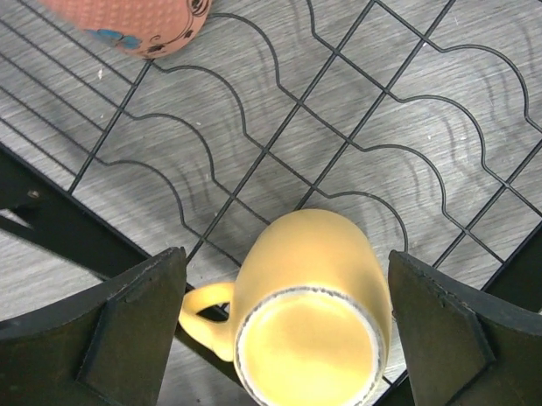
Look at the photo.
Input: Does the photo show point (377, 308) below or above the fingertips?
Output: below
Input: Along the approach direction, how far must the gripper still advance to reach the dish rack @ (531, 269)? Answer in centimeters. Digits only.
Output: 2.9
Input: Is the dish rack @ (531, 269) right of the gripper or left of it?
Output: right
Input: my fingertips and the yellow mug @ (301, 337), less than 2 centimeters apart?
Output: no
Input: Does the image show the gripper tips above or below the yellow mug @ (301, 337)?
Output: above
